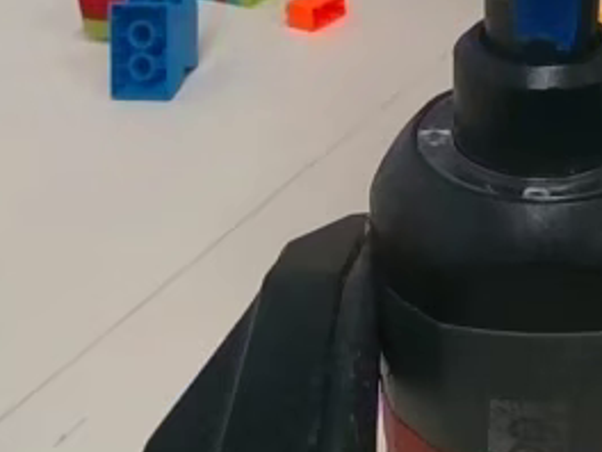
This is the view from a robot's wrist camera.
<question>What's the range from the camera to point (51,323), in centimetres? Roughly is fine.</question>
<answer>32 centimetres</answer>
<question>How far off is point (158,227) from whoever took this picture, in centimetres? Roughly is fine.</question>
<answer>36 centimetres</answer>
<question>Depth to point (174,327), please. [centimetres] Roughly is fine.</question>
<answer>31 centimetres</answer>
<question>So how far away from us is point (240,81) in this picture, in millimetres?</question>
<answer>464 millimetres</answer>
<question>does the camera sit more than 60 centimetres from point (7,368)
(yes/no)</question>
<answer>No</answer>
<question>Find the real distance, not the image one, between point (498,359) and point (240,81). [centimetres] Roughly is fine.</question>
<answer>40 centimetres</answer>
